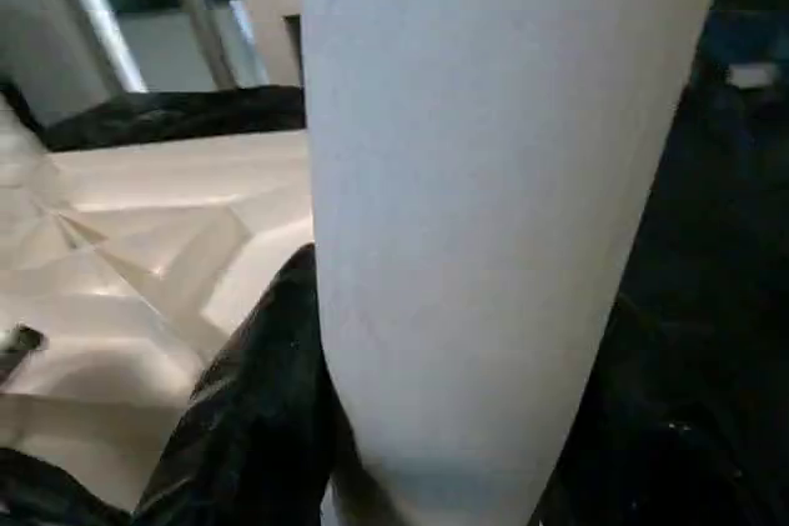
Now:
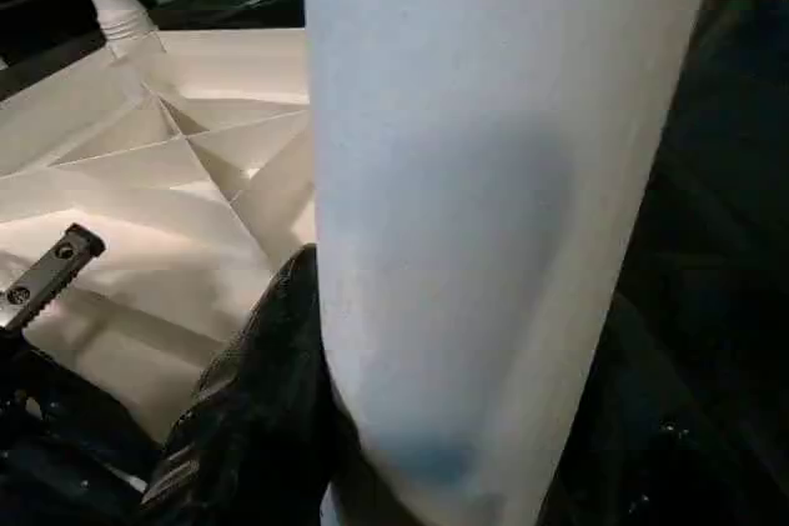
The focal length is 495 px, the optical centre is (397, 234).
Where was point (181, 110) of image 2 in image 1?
[83, 223]
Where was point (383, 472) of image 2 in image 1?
on the gripper
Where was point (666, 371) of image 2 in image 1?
on the gripper
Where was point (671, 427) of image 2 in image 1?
on the gripper
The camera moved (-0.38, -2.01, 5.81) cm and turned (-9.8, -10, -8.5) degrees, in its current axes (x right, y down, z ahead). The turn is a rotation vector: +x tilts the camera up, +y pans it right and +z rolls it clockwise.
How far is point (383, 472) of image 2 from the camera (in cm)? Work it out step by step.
Match in image 1: it moves with the camera, so can't triangulate
Estimated depth ≈ 7.1 cm
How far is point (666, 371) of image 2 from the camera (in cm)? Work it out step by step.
Match in image 1: it moves with the camera, so can't triangulate
Estimated depth ≈ 6.5 cm
